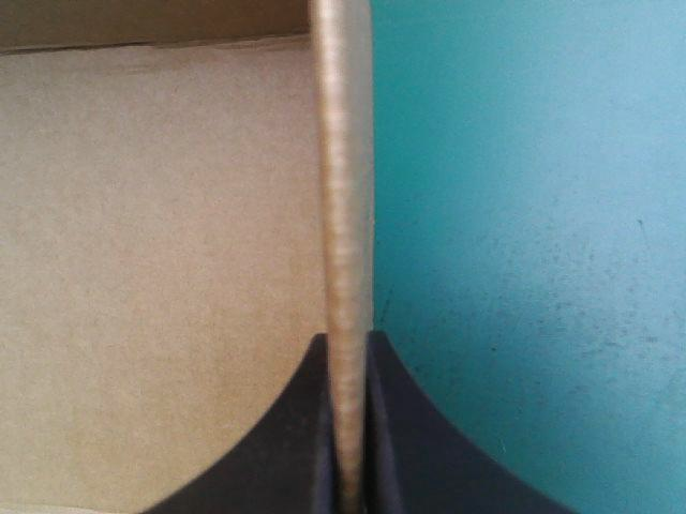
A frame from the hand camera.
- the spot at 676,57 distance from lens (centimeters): 34.6
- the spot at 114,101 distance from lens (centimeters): 19.4
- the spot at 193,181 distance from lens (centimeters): 19.2
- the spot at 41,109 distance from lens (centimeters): 19.9
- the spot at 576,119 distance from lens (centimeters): 36.4
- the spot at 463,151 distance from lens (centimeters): 39.5
